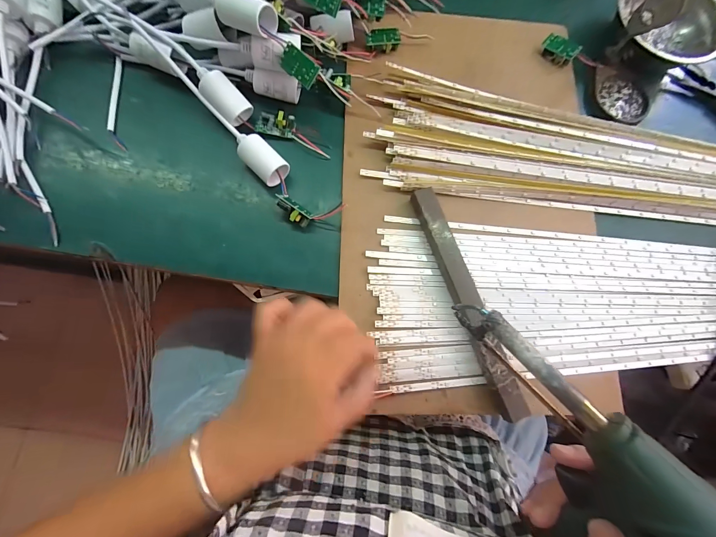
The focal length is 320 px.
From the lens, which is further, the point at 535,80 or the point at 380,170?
the point at 535,80

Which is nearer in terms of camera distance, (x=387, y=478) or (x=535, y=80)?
(x=387, y=478)

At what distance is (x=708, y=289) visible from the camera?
309 mm

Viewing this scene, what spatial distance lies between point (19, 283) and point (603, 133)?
1.32 metres

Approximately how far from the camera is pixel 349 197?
1.023 ft

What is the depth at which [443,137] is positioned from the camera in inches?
12.50

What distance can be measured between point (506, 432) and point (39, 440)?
140.9 cm

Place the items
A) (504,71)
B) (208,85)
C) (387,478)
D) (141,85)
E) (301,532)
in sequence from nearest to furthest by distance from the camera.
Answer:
(301,532)
(387,478)
(208,85)
(141,85)
(504,71)

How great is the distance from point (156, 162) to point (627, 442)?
0.42 m

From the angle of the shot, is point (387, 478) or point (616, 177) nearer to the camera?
point (387, 478)

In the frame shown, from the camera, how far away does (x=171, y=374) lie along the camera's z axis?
1.313 feet

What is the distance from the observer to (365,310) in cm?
29.0

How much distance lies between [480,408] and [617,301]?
17.6 cm

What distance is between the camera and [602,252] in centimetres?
31.8

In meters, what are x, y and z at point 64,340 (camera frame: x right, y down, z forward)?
(-0.949, 0.233, 1.019)

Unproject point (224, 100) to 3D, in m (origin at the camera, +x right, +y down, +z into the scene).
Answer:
(-0.126, -0.158, 0.296)

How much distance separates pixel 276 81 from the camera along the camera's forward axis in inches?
12.08

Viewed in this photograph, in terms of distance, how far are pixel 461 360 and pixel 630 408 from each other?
0.97 metres

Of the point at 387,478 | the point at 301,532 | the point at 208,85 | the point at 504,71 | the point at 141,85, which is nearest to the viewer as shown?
the point at 301,532

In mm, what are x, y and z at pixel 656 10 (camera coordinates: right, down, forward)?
(292, -253, 309)

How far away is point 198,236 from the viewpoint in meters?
0.30

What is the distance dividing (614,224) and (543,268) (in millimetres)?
107

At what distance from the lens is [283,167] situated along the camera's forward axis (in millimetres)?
300
